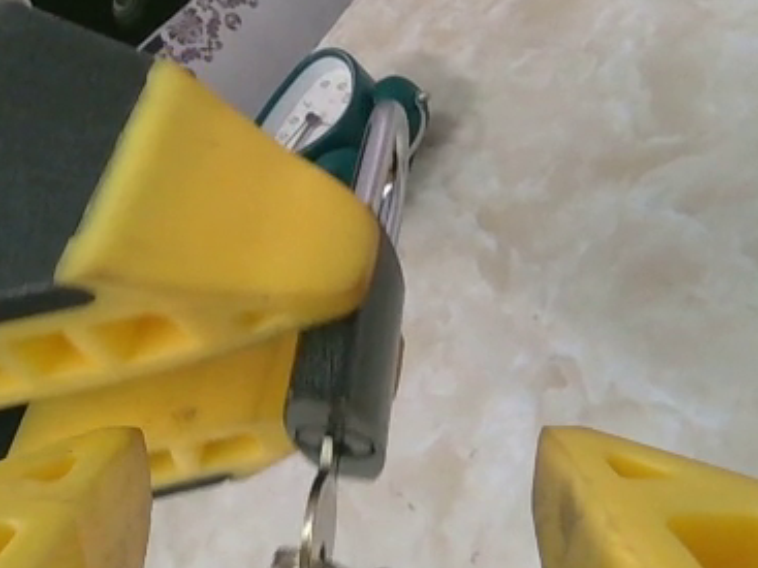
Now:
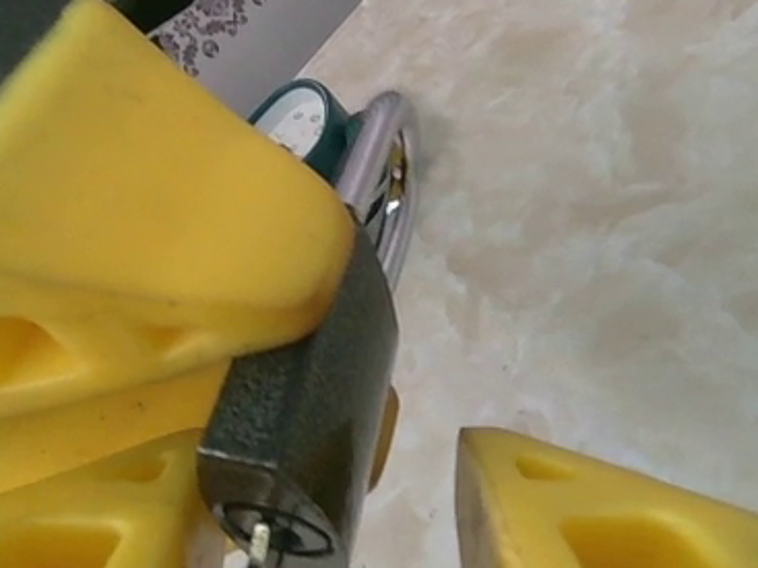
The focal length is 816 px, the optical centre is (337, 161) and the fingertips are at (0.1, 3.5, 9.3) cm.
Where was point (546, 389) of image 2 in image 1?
[575, 335]
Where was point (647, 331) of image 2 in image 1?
[670, 277]
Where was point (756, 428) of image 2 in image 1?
out of view
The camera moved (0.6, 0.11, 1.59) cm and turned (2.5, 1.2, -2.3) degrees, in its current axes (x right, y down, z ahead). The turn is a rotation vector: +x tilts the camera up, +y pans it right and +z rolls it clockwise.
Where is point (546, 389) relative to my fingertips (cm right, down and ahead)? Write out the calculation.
In image 1: (575, 335)
Lens distortion: small
With the camera's turn undone = (575, 335) rotated by (-2.5, -1.2, 2.3) degrees = (551, 381)
Parallax in y = 381 - 389 = -8 px, too small to triangulate
Depth: about 28.3 cm
Right of the camera = (x - centre x) * depth / focal length = (546 - 337) * 28.3 / 816 = 7.2 cm
Down from the camera = (y - centre y) * depth / focal length = (389 - 161) * 28.3 / 816 = 7.9 cm
From the fingertips = (right, down, depth) - fingertips = (7.2, 7.9, 28.3) - (0.1, 3.5, 9.3) = (7.1, 4.4, 19.0) cm
Between the fingers? no
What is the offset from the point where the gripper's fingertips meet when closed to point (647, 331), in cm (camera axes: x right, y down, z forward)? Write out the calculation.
In image 1: (670, 277)
Lens distortion: small
With the camera's turn undone = (670, 277) rotated by (-2.5, -1.2, 2.3) degrees = (647, 325)
Parallax in y = 325 - 331 = -6 px, too small to triangulate
Depth: about 27.2 cm
Right of the camera = (x - centre x) * depth / focal length = (647 - 337) * 27.2 / 816 = 10.3 cm
Down from the camera = (y - centre y) * depth / focal length = (331 - 161) * 27.2 / 816 = 5.7 cm
From the fingertips = (right, down, depth) - fingertips = (10.3, 5.7, 27.2) - (0.1, 3.5, 9.3) = (10.2, 2.2, 17.9) cm
Between the fingers? no
